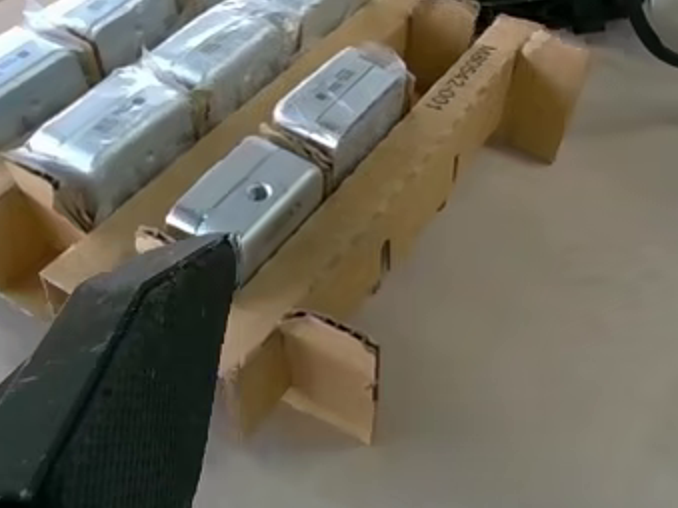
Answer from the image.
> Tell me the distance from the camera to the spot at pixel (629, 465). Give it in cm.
20.8 cm
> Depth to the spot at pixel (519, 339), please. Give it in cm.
23.6 cm
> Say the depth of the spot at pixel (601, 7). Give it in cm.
31.5 cm
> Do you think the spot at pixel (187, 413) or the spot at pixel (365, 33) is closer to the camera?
The spot at pixel (187, 413)
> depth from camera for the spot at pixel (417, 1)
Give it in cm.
28.6 cm
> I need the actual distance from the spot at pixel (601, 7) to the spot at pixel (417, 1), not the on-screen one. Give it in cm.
8.6 cm
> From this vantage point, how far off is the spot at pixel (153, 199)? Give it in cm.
22.3 cm
